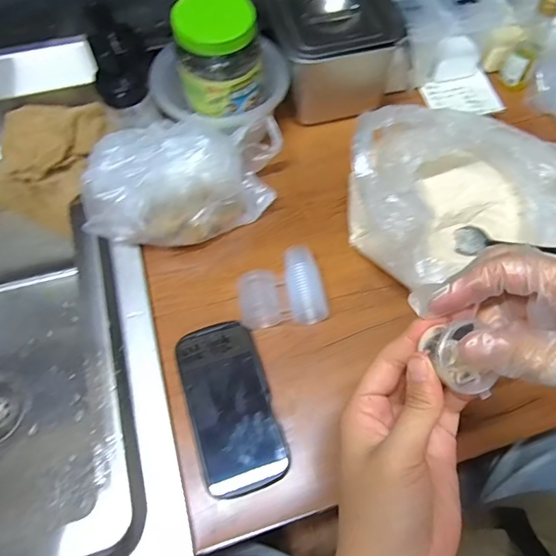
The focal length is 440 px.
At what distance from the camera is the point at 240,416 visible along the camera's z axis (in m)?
0.425

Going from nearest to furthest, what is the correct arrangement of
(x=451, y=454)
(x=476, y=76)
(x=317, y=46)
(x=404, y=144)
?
(x=451, y=454) < (x=404, y=144) < (x=317, y=46) < (x=476, y=76)

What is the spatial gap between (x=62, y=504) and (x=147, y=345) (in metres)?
0.306

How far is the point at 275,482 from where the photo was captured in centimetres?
40.9

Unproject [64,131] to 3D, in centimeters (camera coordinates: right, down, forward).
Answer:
(-27.1, -18.5, 56.8)

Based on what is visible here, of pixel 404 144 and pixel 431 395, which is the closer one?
pixel 431 395

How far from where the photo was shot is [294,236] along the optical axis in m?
0.537

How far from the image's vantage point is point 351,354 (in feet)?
1.590

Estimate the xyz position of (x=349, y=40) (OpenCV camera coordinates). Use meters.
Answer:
(0.090, -0.299, 0.548)

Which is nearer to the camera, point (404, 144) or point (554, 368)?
point (554, 368)

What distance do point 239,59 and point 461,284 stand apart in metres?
0.390

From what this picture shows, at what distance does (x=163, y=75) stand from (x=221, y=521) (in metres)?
0.498

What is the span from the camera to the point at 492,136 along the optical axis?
0.457 metres

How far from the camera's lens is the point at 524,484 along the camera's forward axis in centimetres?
60.3

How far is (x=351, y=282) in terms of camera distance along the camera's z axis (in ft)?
1.648

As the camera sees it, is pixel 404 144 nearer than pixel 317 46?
Yes

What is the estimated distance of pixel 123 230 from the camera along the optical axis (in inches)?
19.56

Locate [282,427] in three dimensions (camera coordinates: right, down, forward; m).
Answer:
(0.004, 0.147, 0.432)

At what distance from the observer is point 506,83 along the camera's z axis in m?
0.642

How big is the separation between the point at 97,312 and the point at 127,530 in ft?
0.722

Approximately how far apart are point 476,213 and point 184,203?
33.2 cm

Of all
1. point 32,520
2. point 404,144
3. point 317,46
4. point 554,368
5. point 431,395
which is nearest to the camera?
point 554,368

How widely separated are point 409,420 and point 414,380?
22 millimetres
